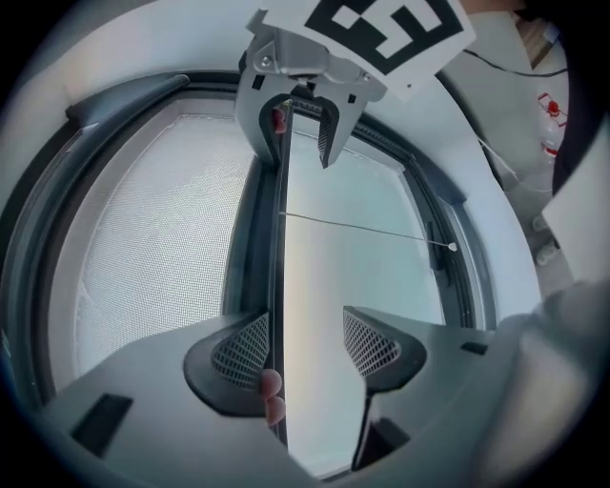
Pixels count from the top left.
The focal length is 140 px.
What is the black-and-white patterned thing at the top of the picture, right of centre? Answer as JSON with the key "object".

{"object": "square marker tag"}

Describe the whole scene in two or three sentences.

A wide, round fisheye view shows pale grey gripper jaws in front of a dark-framed panel that looks like a window, with a fine mesh on the left side and a smooth pale surface on the right. A thin cord stretches across the right side, and human fingertips show near the dark upright strip in the middle. Another gripper-like part with a black-and-white marker is at the top, and some clutter, including something clear with red on it, is at the right.

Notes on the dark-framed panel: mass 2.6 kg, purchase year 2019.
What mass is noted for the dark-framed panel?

The noted mass of the panel is 2.6 kg.

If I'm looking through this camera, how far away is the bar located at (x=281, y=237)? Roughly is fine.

13 centimeters.

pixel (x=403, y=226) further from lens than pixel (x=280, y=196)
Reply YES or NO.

YES.

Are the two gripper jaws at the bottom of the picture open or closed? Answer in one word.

Open

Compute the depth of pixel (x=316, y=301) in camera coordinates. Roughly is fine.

19 centimeters.

